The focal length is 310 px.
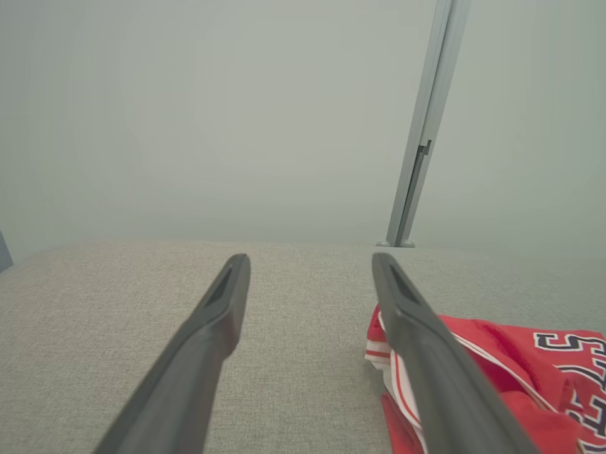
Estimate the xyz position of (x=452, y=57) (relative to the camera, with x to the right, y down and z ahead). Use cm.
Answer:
(32.4, -36.8, 65.5)

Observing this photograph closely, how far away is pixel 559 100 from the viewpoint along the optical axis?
0.687 m

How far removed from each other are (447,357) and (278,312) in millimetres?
264

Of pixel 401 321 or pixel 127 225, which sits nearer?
pixel 401 321

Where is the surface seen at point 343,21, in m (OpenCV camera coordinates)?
(0.080, -0.409, 0.617)

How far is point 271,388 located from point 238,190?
0.554m

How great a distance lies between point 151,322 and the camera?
29.2 centimetres

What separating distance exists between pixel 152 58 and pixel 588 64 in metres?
0.949

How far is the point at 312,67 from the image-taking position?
0.645 meters

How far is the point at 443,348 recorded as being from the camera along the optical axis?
2.61 inches

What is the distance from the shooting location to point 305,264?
41.5 centimetres

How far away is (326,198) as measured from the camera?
0.749 metres

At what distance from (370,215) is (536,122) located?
0.451 meters

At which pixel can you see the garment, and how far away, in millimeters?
(519, 384), 175 millimeters

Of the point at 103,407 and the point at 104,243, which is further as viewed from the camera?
the point at 104,243

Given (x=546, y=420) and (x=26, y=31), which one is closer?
(x=546, y=420)

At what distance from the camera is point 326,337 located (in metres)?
0.284

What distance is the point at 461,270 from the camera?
41.9cm
